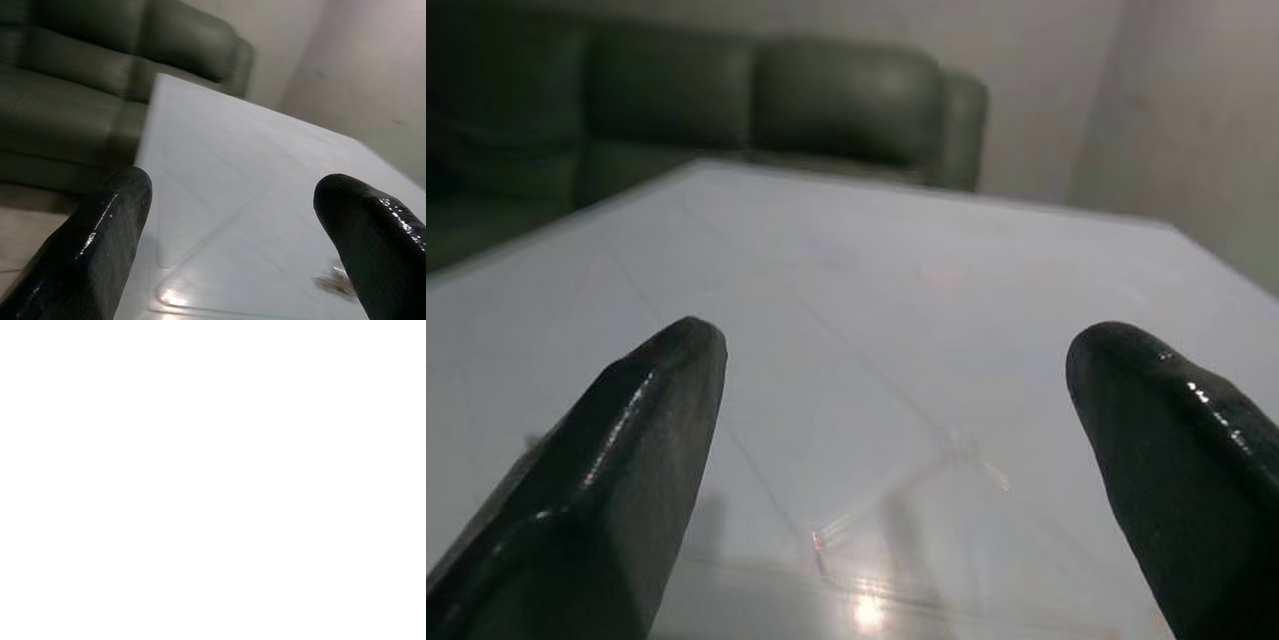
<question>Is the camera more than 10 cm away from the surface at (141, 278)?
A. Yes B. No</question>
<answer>A</answer>
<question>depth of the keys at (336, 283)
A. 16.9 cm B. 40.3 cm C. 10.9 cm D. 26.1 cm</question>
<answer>D</answer>
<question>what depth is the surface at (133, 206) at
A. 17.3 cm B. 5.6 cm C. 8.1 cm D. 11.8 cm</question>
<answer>C</answer>
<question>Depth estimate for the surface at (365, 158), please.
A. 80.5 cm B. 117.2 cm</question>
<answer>A</answer>
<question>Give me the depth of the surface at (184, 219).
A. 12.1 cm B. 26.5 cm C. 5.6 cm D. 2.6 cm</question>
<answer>B</answer>
